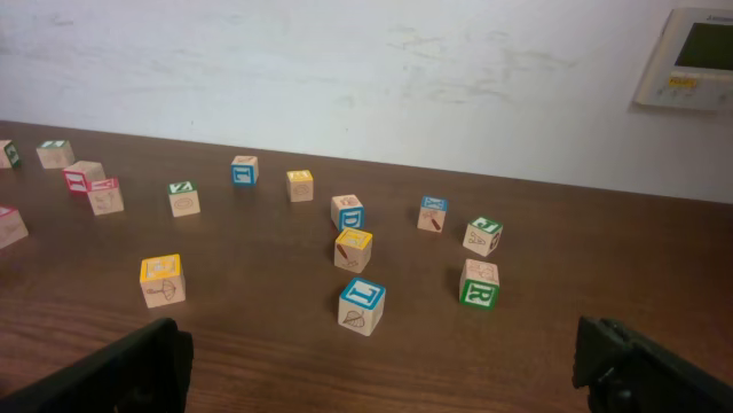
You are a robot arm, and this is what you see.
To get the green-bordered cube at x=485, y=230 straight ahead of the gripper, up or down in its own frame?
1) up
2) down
2)
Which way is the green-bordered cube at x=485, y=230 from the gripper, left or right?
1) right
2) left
1)
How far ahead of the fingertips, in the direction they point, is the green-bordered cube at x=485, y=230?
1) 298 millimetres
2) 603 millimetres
1)
